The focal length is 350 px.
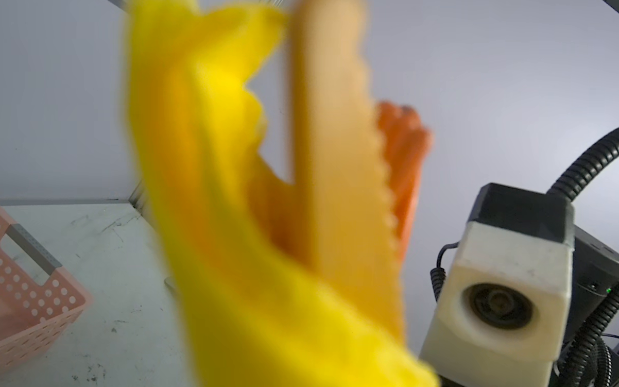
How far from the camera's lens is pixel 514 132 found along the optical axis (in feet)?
2.21

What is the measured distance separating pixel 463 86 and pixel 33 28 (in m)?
0.71

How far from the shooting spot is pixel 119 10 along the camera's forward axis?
595 mm

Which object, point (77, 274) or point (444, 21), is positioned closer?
point (77, 274)

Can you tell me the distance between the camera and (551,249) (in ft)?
0.30

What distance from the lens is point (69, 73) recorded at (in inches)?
23.72

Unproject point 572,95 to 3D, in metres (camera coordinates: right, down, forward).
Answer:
(0.521, -0.181, 0.638)

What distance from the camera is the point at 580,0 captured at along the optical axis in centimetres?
62.9

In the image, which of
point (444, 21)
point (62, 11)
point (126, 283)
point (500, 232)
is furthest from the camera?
point (444, 21)

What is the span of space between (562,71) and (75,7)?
0.83 metres

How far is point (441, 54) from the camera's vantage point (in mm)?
714

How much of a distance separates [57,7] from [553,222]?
2.124 feet

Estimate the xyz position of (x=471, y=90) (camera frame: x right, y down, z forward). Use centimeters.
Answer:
(34.0, -19.9, 69.7)

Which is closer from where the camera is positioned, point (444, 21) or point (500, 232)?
point (500, 232)

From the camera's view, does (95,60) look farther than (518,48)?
No

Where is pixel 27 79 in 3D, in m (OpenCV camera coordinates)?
(-0.403, -0.152, 0.563)

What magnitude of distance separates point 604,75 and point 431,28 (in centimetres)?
34.5

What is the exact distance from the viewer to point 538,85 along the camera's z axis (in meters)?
0.66

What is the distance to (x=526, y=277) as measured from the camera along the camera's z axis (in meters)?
0.09

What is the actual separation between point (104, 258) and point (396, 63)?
0.67 metres

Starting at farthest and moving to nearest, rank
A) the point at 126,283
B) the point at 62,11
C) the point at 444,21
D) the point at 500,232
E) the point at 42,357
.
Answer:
the point at 444,21, the point at 126,283, the point at 62,11, the point at 42,357, the point at 500,232

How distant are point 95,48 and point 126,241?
34.3 centimetres

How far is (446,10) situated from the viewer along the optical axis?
70.7 centimetres
